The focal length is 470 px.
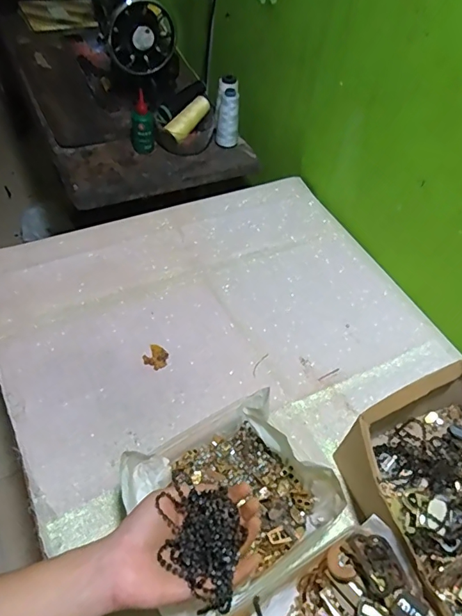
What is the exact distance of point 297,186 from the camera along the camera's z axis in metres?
0.878

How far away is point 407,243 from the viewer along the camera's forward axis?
2.374 ft

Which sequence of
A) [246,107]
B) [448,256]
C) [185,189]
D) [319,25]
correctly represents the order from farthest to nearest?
[246,107]
[185,189]
[319,25]
[448,256]

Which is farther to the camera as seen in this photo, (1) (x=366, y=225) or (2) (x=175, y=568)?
(1) (x=366, y=225)

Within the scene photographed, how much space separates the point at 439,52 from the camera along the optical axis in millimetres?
568

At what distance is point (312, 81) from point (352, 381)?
1.707 ft

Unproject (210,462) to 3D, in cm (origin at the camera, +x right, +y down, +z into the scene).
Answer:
(-2.2, 17.2, 51.8)

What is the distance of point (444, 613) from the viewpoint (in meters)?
0.396

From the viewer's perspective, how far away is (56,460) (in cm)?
54.2

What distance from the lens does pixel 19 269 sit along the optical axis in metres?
0.705

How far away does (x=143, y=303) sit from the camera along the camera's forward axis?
2.283 feet

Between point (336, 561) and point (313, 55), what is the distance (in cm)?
74.6

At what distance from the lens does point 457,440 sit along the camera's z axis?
0.580 m

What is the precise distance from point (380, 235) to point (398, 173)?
11.3 cm

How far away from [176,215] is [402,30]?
426mm

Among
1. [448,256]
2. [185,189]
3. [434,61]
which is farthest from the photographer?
[185,189]

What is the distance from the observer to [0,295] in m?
0.673

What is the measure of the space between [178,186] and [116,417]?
0.484 metres

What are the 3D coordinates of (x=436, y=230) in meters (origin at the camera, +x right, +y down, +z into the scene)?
(0.292, -0.110, 0.661)

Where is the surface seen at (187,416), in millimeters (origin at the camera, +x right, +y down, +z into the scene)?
(-56, 139, 596)

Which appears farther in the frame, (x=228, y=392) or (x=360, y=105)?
(x=360, y=105)

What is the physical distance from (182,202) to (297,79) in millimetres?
302
